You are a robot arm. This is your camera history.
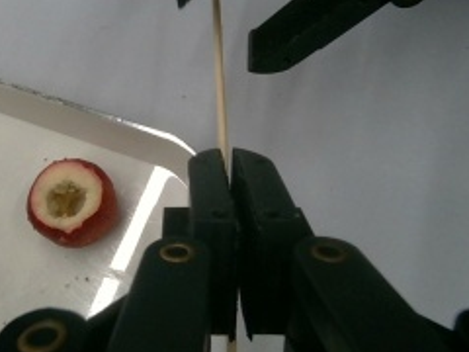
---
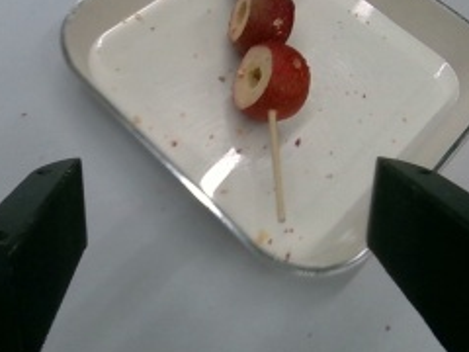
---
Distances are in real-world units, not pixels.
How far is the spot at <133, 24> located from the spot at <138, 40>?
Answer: 9 millimetres
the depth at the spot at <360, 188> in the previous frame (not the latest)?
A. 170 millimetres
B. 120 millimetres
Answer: A.
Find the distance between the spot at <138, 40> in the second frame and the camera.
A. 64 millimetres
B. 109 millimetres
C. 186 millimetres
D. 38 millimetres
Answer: C.
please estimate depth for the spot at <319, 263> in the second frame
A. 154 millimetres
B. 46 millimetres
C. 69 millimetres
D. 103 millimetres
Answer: A.
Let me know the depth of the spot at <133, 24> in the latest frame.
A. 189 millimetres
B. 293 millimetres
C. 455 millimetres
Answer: A.
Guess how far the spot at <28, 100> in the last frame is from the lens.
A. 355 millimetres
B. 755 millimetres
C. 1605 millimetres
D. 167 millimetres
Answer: D.
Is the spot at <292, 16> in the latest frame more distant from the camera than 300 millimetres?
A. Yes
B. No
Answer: B.
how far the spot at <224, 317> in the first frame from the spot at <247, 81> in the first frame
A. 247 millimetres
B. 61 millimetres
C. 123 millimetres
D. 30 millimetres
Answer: C.
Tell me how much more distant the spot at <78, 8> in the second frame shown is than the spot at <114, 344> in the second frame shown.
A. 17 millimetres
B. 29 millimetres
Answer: B.
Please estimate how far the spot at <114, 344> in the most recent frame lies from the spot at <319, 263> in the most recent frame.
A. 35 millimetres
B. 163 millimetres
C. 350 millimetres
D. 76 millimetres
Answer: D.
